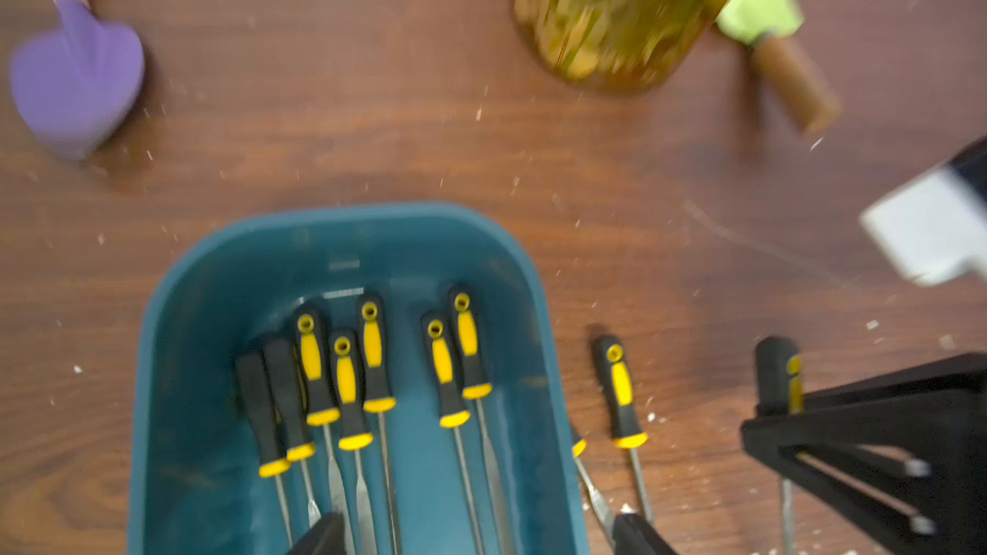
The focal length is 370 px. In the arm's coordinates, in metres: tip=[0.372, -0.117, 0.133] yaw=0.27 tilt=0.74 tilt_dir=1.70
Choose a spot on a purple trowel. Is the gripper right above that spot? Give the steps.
Purple trowel: at (77, 71)
Where the gripper would land: (449, 464)
Offset right in the image ~ -0.231 m
Offset up in the image ~ 0.219 m
Image right, in the arm's axes = (cos(yaw), sin(yaw)) = (cos(0.27), sin(0.27)) = (0.964, 0.267)
Image up, in the arm's axes = (-sin(yaw), cos(yaw)) = (-0.267, 0.964)
Move = offset right * image right + offset up * image up = -0.231 * (0.964, 0.267) + 0.219 * (-0.267, 0.964) = (-0.281, 0.149) m
Target = tip + move = (0.372, -0.117) + (-0.281, 0.149) = (0.091, 0.032) m
Length of the move = sqrt((-0.281)**2 + 0.149**2) = 0.318 m
Lined up (within 0.02 m)? 0.318 >= 0.02, so no
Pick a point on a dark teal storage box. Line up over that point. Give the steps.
Dark teal storage box: at (205, 533)
Where the gripper would land: (449, 464)
Offset right in the image ~ -0.107 m
Offset up in the image ~ -0.020 m
Image right, in the arm's axes = (cos(yaw), sin(yaw)) = (cos(0.27), sin(0.27)) = (0.964, 0.267)
Image up, in the arm's axes = (-sin(yaw), cos(yaw)) = (-0.267, 0.964)
Move = offset right * image right + offset up * image up = -0.107 * (0.964, 0.267) + (-0.020) * (-0.267, 0.964) = (-0.098, -0.048) m
Target = tip + move = (0.372, -0.117) + (-0.098, -0.048) = (0.274, -0.165) m
Length of the move = sqrt((-0.098)**2 + (-0.048)**2) = 0.109 m
Already lined up (within 0.02 m)? 0.109 >= 0.02, so no
